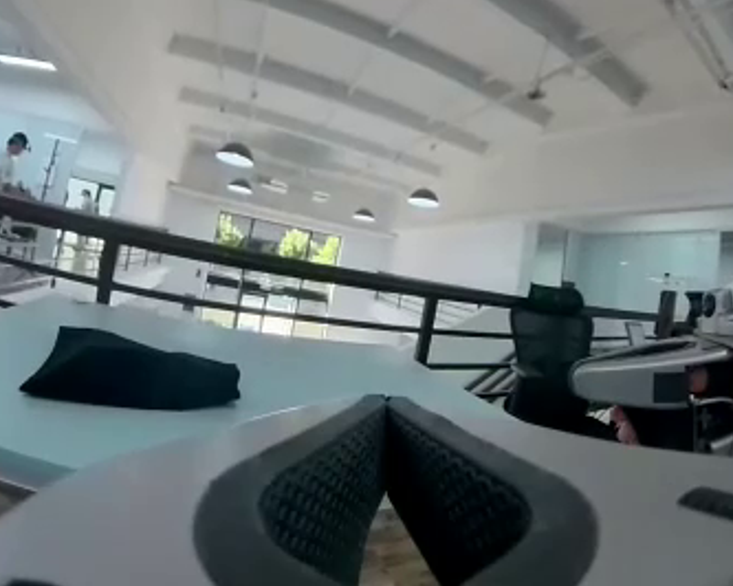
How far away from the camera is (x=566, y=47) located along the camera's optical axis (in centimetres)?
246.3

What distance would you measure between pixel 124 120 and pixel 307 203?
138.47 inches

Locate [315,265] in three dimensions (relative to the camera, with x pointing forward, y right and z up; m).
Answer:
(1.392, -0.213, 0.113)

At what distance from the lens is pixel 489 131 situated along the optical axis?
502.1 cm

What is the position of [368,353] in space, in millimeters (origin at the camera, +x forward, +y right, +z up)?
(1183, 7, -214)

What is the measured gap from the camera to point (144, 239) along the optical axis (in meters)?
1.117

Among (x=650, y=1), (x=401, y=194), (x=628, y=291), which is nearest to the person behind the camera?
(x=650, y=1)

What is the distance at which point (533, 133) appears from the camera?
471.8 centimetres

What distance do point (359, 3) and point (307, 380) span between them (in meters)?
3.855

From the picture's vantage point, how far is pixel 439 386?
94.3 centimetres

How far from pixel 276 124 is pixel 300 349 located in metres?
5.553

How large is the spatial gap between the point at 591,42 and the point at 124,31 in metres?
5.115

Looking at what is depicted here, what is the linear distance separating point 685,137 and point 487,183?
3.329 m

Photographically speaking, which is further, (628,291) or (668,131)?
(628,291)

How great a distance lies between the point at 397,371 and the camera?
1.049 meters

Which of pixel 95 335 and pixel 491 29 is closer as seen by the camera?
pixel 95 335

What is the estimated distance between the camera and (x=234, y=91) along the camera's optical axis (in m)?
4.724

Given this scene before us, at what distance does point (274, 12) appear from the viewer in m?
2.977

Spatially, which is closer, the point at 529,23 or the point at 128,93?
the point at 529,23

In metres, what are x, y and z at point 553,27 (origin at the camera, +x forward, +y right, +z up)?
(2.328, 1.838, 2.530)

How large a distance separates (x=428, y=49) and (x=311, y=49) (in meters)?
1.568

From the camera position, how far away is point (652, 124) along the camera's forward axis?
127.09 inches

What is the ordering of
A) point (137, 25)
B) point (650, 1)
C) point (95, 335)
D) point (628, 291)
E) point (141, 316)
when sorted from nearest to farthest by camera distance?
1. point (95, 335)
2. point (141, 316)
3. point (650, 1)
4. point (137, 25)
5. point (628, 291)
